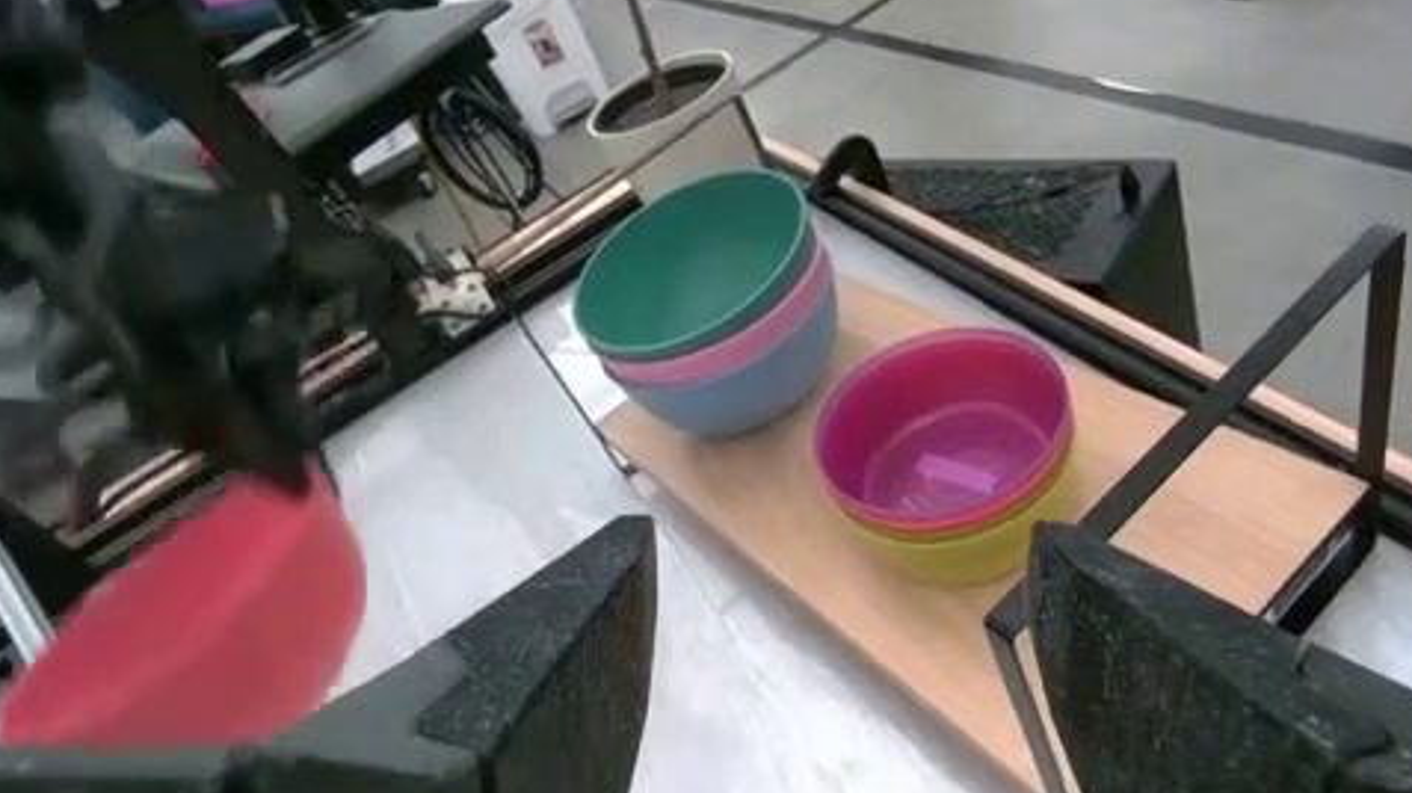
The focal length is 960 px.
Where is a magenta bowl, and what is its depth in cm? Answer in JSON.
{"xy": [945, 418], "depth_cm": 49.2}
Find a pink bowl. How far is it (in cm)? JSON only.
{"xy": [741, 347], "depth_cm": 50.9}
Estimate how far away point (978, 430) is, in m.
0.48
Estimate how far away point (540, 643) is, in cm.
7.4
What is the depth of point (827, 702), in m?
0.48
